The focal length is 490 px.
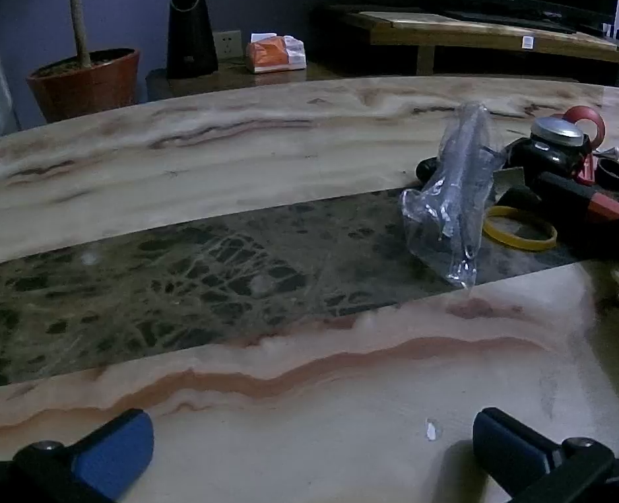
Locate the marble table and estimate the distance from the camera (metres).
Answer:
[193, 160], 0.347 metres

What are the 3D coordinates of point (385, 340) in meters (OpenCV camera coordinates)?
(0.030, 0.035, 0.189)

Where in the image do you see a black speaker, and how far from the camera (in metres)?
(191, 31), 1.066 metres

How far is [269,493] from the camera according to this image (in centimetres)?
13.4

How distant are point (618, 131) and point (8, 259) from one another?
1.855ft

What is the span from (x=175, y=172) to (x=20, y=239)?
11.7 cm

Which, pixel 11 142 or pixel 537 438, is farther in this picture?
pixel 11 142

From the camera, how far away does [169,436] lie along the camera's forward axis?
151 millimetres

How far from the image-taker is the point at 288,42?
111.1cm

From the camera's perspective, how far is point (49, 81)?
82.9 cm

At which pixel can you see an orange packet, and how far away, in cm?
[275, 52], 109.8 cm

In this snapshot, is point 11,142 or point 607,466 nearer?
point 607,466

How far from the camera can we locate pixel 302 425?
0.510ft

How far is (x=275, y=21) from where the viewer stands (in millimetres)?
1323

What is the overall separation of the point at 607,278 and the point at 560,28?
1.457 metres

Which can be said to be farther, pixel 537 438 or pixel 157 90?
pixel 157 90

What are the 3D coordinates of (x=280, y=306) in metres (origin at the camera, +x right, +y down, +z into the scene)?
(-0.012, 0.023, 0.207)

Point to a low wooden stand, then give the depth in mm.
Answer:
(509,34), 1093 mm

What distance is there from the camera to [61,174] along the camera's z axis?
1.119 ft

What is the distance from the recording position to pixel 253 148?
1.177 ft

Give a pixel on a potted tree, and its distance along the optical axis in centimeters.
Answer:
(87, 80), 85.1 centimeters

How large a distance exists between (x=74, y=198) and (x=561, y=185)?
0.307 m
